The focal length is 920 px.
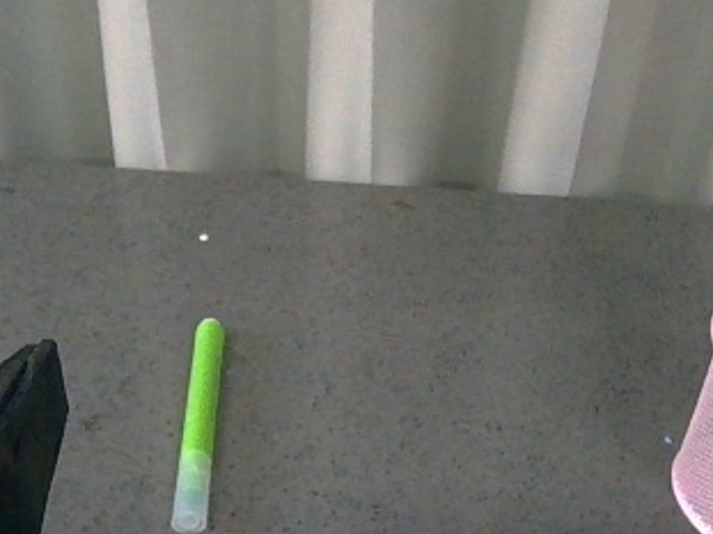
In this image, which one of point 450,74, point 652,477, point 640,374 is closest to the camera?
point 652,477

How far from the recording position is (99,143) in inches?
28.00

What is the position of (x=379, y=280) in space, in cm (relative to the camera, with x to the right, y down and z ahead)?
(1.4, 0.8, 58.1)

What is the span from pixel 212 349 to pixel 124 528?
0.377ft

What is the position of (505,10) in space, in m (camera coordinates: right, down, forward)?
(0.103, -0.178, 0.623)

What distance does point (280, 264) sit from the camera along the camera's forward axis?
0.59m

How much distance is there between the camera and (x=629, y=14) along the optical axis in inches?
23.52

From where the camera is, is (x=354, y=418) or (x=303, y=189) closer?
(x=354, y=418)

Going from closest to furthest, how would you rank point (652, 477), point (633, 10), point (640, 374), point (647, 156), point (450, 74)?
1. point (652, 477)
2. point (640, 374)
3. point (633, 10)
4. point (450, 74)
5. point (647, 156)

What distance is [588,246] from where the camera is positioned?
627 mm

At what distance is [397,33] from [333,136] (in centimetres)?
9.7

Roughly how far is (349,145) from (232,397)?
0.780 feet

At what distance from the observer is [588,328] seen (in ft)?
1.82

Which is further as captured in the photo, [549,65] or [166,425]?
[549,65]

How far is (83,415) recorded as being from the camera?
1.557 feet

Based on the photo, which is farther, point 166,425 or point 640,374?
point 640,374

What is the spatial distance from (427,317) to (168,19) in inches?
10.36

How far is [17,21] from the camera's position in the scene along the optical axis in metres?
0.65

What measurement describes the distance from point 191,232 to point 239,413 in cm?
17.2

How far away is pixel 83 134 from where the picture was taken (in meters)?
0.71

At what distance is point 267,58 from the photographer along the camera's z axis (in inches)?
26.16

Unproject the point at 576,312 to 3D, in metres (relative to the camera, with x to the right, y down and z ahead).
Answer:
(0.135, 0.027, 0.566)

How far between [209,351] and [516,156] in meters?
0.29
